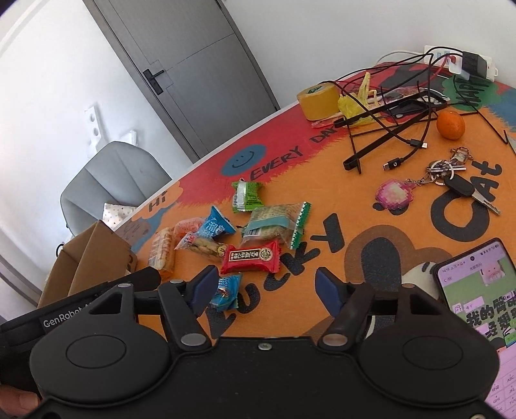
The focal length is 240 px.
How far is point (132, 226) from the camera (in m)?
0.491
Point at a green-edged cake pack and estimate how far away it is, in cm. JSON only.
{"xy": [274, 223], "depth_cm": 25.5}
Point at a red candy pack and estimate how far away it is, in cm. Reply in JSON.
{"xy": [251, 256], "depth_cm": 24.5}
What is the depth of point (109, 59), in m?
1.250
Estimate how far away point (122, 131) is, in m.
1.590
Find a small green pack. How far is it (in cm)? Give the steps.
Pixel: (245, 196)
Opposite edges: (247, 181), (247, 211)
Size in pixels = 211 - 181 = 30 px
Real size ≈ 4.1 cm
Depth = focal length * real size / size in pixels = 240 * 4.1 / 30 = 32.8 cm
